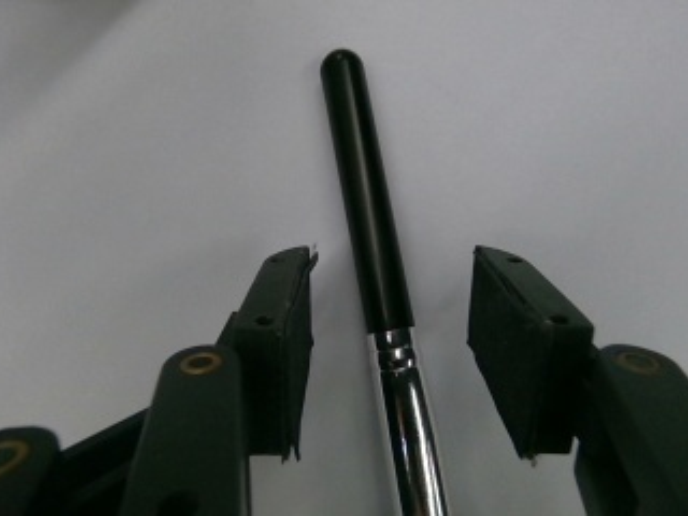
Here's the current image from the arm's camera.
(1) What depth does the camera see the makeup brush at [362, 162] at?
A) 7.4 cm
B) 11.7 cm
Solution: B) 11.7 cm
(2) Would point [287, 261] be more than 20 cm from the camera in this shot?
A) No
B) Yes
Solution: A) No
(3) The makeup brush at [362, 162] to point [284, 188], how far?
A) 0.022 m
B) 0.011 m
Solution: A) 0.022 m
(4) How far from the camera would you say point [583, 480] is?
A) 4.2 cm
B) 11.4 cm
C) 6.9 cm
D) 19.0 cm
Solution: C) 6.9 cm
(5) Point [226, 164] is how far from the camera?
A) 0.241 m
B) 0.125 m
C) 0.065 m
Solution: B) 0.125 m
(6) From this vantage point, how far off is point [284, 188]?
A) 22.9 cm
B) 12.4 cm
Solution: B) 12.4 cm
